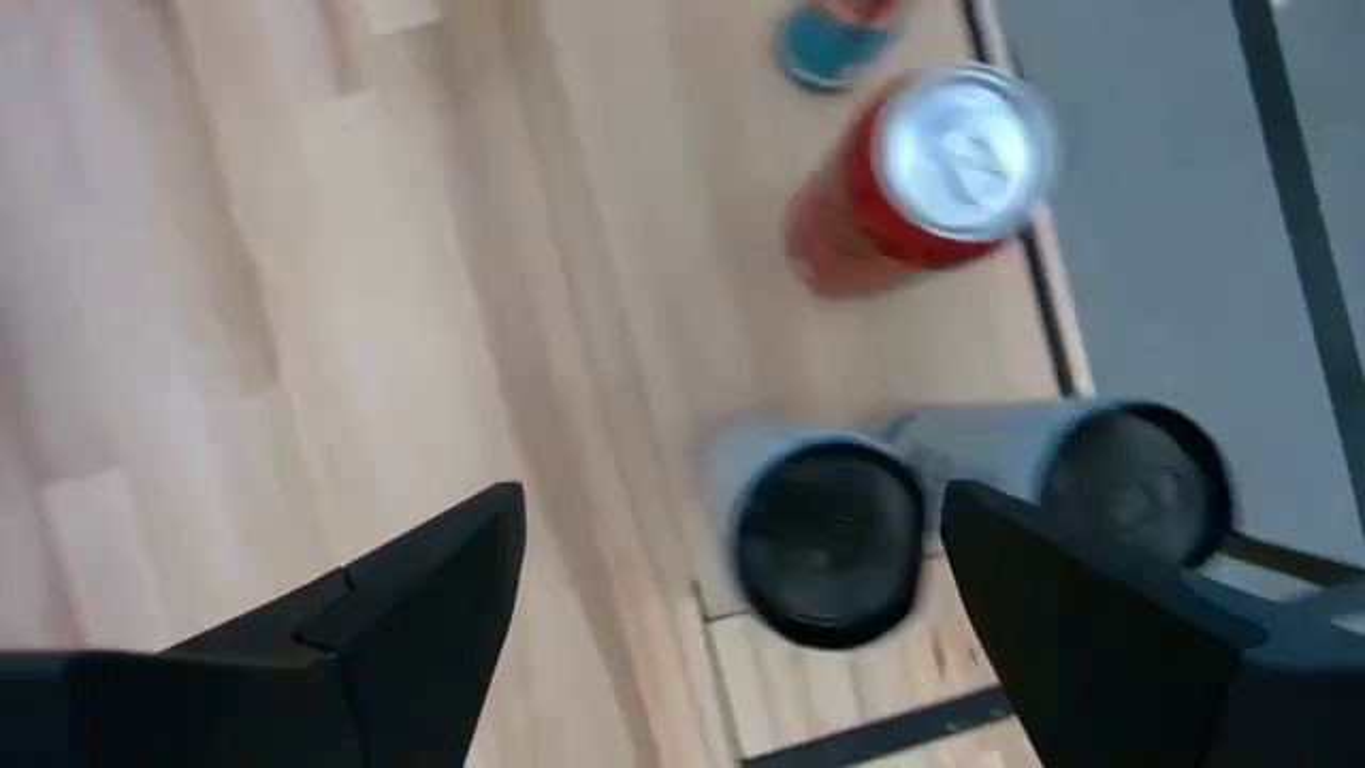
[request] In a NumPy image array indexed as img[row, col] with row 0 at the top, is the row index of the blue can @ x=832, y=41 larger than that of the red can @ x=926, y=190? Answer in JSON.
[reply] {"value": "no"}
[request] Because of the red can @ x=926, y=190, which side of the frame is the safe lane, left or right? Answer in JSON.
[reply] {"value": "left"}
